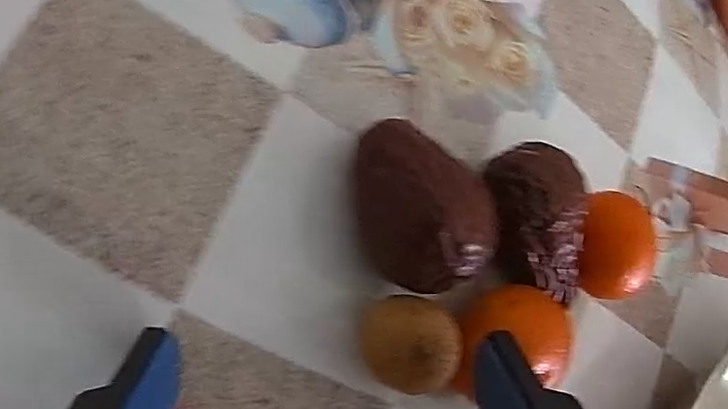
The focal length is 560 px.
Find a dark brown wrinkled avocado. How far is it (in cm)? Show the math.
Position in the image: (422, 211)
Endpoints: (356, 152), (476, 272)
Size in pixels = √((476 - 356)² + (272 - 152)²) = 170 px
Physical size ≈ 4.0 cm
Distance from the camera = focal length · physical size / size in pixels = 560 · 4.0 / 170 = 13.2 cm
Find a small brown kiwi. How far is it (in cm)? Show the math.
Position in the image: (412, 342)
Endpoints: (360, 344), (462, 344)
Size in pixels = 462 - 360 = 102 px
Physical size ≈ 2.4 cm
Distance from the camera = focal length · physical size / size in pixels = 560 · 2.4 / 102 = 13.2 cm
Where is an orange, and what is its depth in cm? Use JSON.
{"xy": [618, 244], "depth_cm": 14.8}
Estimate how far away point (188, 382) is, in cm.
11.9
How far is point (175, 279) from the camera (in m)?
0.12
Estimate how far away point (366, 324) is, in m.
0.13
